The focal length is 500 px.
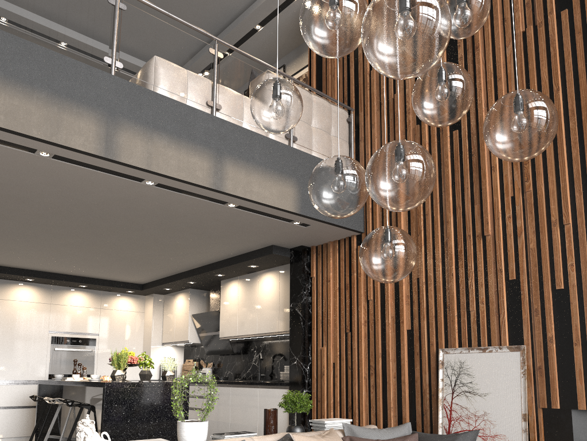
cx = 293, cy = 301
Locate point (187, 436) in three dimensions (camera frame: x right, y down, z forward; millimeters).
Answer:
(-714, 906, 3389)

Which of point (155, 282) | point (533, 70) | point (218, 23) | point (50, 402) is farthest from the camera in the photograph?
point (155, 282)

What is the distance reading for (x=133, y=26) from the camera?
144 inches

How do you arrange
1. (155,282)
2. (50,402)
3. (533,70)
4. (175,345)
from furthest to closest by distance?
(175,345) → (155,282) → (50,402) → (533,70)

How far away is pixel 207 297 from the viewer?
26.0 feet

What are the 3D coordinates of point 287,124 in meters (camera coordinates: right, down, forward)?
(-0.02, -0.62, 1.74)

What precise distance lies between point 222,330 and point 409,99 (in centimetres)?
379

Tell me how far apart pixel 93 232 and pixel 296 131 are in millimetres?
2288

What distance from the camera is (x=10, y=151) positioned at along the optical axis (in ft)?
10.7

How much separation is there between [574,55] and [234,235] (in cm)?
324

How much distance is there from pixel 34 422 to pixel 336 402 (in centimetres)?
468

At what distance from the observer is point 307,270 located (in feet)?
18.2

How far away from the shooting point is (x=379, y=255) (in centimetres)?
200

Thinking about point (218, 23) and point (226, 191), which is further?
point (218, 23)

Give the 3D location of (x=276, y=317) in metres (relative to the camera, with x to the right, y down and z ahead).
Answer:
(-0.21, 0.18, 6.07)

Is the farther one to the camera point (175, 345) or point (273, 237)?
point (175, 345)

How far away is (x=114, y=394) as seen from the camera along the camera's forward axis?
15.7 ft

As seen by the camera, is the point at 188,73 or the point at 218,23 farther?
the point at 218,23

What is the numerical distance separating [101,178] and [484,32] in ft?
11.0

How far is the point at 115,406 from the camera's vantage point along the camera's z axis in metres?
4.78

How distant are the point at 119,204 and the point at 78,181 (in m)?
0.51

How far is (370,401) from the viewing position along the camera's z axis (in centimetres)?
477

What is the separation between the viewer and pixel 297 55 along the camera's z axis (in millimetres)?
6963
